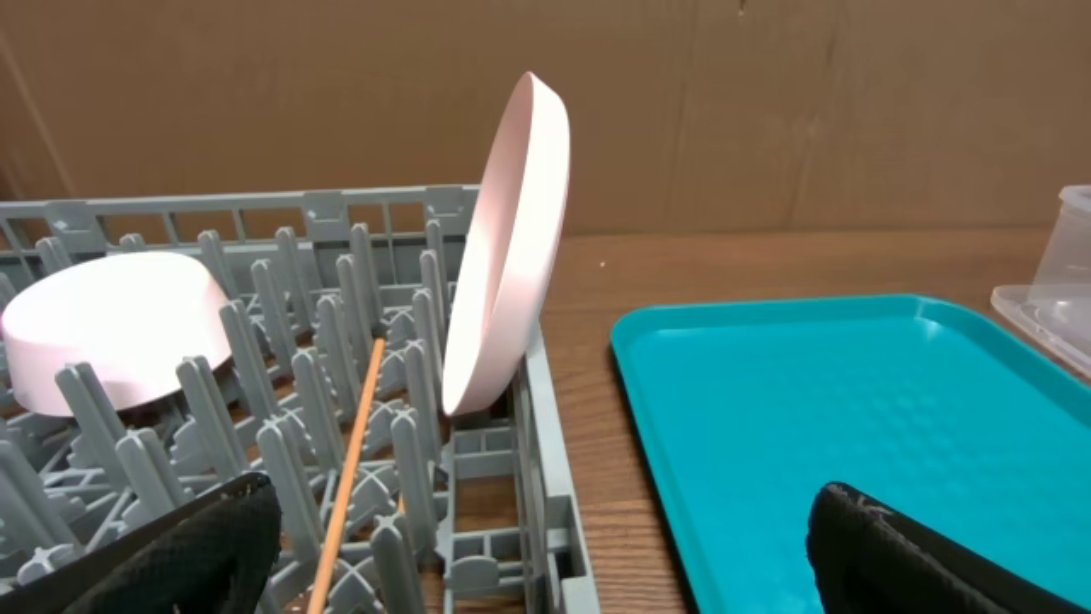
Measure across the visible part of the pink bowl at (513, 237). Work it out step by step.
Physical size ≈ 14.6 cm
Edge pixels: (473, 410), (548, 88)
Size in the image = √((548 - 473)² + (410 - 88)²) = 331 px
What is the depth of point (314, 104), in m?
0.539
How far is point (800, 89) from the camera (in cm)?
55.4
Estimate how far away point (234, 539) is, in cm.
8.2
